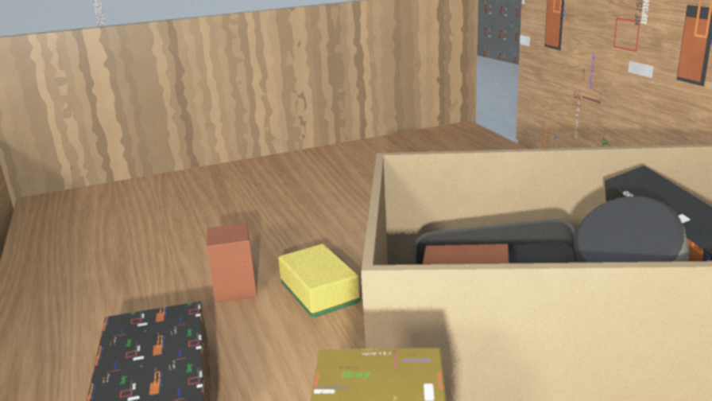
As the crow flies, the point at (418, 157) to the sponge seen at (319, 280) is 177 millimeters.
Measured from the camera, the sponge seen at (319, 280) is 738 millimeters away.
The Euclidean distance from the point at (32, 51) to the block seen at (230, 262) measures 566 millimeters.
